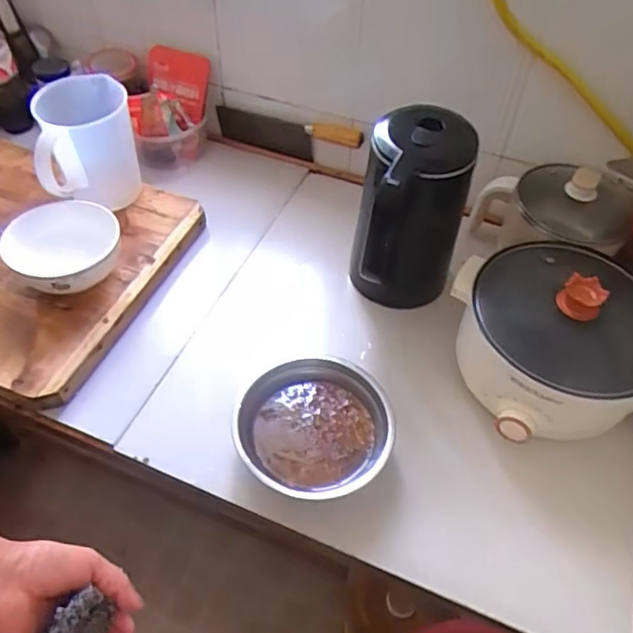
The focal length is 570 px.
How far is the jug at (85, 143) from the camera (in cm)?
83.6
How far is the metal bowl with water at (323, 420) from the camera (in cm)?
68.1
